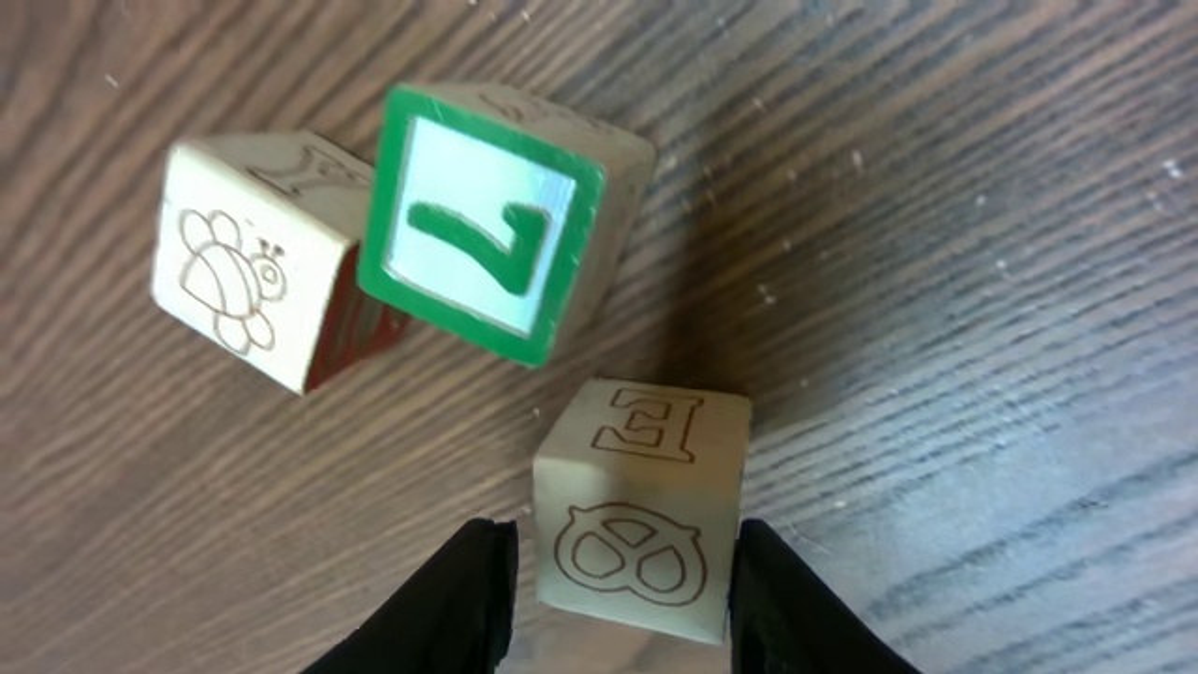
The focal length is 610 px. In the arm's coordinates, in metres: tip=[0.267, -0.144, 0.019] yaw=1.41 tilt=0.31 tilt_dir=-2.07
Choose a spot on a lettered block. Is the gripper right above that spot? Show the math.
Lettered block: pixel (642, 504)
Where the gripper would land: (595, 553)
Error right in the image ≈ 0.007 m
Error up in the image ≈ 0.011 m
Image right, in the arm's axes = (cos(yaw), sin(yaw)) = (cos(1.41), sin(1.41)) = (0.160, 0.987)
Image up, in the arm's axes = (-sin(yaw), cos(yaw)) = (-0.987, 0.160)
Move = error right × image right + error up × image up = 0.007 × (0.160, 0.987) + 0.011 × (-0.987, 0.160) = (-0.010, 0.009) m
Target = tip + move = (0.267, -0.144) + (-0.010, 0.009) = (0.257, -0.135) m
Length of the move = √((-0.010)² + 0.009²) = 0.013 m
Lined up (within 0.02 m)? 0.013 < 0.02, so yes
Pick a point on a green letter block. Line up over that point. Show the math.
Green letter block: pixel (543, 281)
Where the gripper would land: (595, 553)
Error right in the image ≈ -0.006 m
Error up in the image ≈ 0.045 m
Image right, in the arm's axes = (cos(yaw), sin(yaw)) = (cos(1.41), sin(1.41)) = (0.160, 0.987)
Image up, in the arm's axes = (-sin(yaw), cos(yaw)) = (-0.987, 0.160)
Move = error right × image right + error up × image up = -0.006 × (0.160, 0.987) + 0.045 × (-0.987, 0.160) = (-0.045, 0.001) m
Target = tip + move = (0.267, -0.144) + (-0.045, 0.001) = (0.222, -0.143) m
Length of the move = √((-0.045)² + 0.001²) = 0.045 m
Already lined up (within 0.02 m)? 0.045 ≥ 0.02, so no
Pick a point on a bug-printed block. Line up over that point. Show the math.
Bug-printed block: pixel (236, 272)
Where the gripper would land: (595, 553)
Error right in the image ≈ -0.055 m
Error up in the image ≈ 0.042 m
Image right, in the arm's axes = (cos(yaw), sin(yaw)) = (cos(1.41), sin(1.41)) = (0.160, 0.987)
Image up, in the arm's axes = (-sin(yaw), cos(yaw)) = (-0.987, 0.160)
Move = error right × image right + error up × image up = -0.055 × (0.160, 0.987) + 0.042 × (-0.987, 0.160) = (-0.050, -0.048) m
Target = tip + move = (0.267, -0.144) + (-0.050, -0.048) = (0.217, -0.192) m
Length of the move = √((-0.050)² + (-0.048)²) = 0.069 m
Already lined up (within 0.02 m)? 0.069 ≥ 0.02, so no
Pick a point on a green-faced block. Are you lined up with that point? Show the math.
Green-faced block: pixel (476, 221)
Where the gripper would land: (595, 553)
Error right in the image ≈ -0.014 m
Error up in the image ≈ 0.051 m
Image right, in the arm's axes = (cos(yaw), sin(yaw)) = (cos(1.41), sin(1.41)) = (0.160, 0.987)
Image up, in the arm's axes = (-sin(yaw), cos(yaw)) = (-0.987, 0.160)
Move = error right × image right + error up × image up = -0.014 × (0.160, 0.987) + 0.051 × (-0.987, 0.160) = (-0.053, -0.006) m
Target = tip + move = (0.267, -0.144) + (-0.053, -0.006) = (0.214, -0.150) m
Length of the move = √((-0.053)² + (-0.006)²) = 0.053 m
Lined up (within 0.02 m)? 0.053 ≥ 0.02, so no
